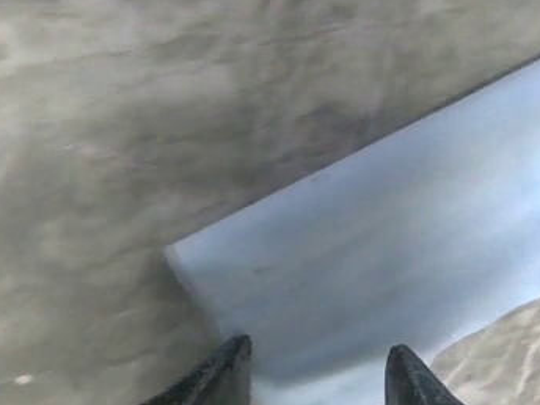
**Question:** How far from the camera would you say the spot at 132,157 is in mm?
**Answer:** 126 millimeters

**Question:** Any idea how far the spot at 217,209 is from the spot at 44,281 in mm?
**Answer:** 35 millimeters

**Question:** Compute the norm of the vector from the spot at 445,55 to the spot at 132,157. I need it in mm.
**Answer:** 63 millimeters

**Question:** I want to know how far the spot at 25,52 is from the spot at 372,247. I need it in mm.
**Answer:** 77 millimeters

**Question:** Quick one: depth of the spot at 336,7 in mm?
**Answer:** 124 millimeters

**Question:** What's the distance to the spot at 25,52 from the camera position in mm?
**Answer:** 114 millimeters

